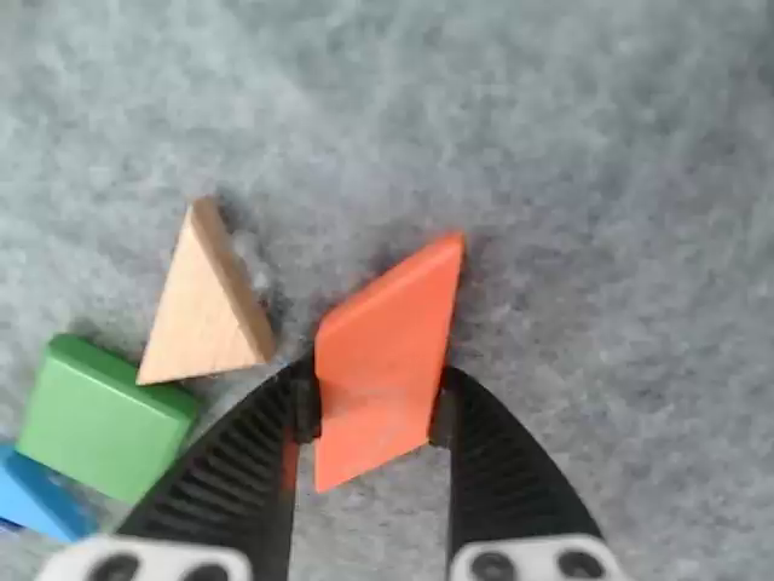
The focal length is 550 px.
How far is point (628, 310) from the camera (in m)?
0.111
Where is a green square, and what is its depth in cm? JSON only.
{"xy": [100, 418], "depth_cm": 13.1}
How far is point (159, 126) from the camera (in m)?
0.103
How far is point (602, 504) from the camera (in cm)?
13.9
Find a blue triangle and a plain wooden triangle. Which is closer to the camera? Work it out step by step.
Blue triangle: pixel (35, 501), depth ≈ 14.6 cm
Plain wooden triangle: pixel (207, 304), depth ≈ 11.4 cm
Comparison: 11.4 < 14.6
Closer: plain wooden triangle
